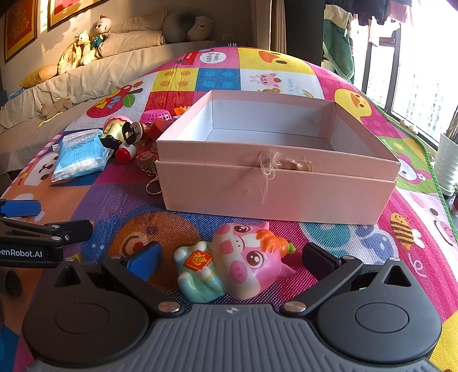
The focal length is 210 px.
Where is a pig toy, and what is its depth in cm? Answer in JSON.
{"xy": [237, 266], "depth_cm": 10.7}
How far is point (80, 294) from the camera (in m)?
0.052
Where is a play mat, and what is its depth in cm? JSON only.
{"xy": [120, 197], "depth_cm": 20.2}
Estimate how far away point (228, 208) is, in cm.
17.5
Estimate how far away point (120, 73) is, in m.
1.030
